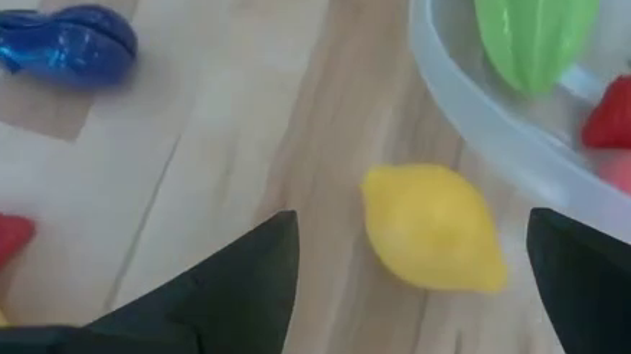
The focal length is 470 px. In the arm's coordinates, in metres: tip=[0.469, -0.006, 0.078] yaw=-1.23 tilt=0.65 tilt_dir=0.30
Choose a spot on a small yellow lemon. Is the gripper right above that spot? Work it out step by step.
Small yellow lemon: at (434, 228)
Going straight down, the gripper lands at: (398, 243)
Gap right in the image ~ 0.013 m
Gap up in the image ~ 0.006 m
Image right, in the arm's axes = (cos(yaw), sin(yaw)) = (cos(-1.23), sin(-1.23)) = (0.334, -0.942)
Image up, in the arm's axes = (-sin(yaw), cos(yaw)) = (0.942, 0.334)
Move = gap right * image right + gap up * image up = 0.013 * (0.334, -0.942) + 0.006 * (0.942, 0.334) = (0.010, -0.010) m
Target = tip + move = (0.469, -0.006) + (0.010, -0.010) = (0.479, -0.016) m
Distance to move = sqrt(0.010**2 + (-0.010)**2) = 0.014 m
Lined up (within 0.02 m)? 0.014 < 0.02, so yes
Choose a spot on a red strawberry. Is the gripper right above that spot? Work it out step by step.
Red strawberry: at (628, 114)
Going straight down, the gripper lands at: (398, 243)
Gap right in the image ~ 0.090 m
Gap up in the image ~ 0.050 m
Image right, in the arm's axes = (cos(yaw), sin(yaw)) = (cos(-1.23), sin(-1.23)) = (0.334, -0.942)
Image up, in the arm's axes = (-sin(yaw), cos(yaw)) = (0.942, 0.334)
Move = gap right * image right + gap up * image up = 0.090 * (0.334, -0.942) + 0.050 * (0.942, 0.334) = (0.077, -0.068) m
Target = tip + move = (0.469, -0.006) + (0.077, -0.068) = (0.546, -0.074) m
Distance to move = sqrt(0.077**2 + (-0.068)**2) = 0.103 m
Lined up (within 0.02 m)? 0.103 >= 0.02, so no
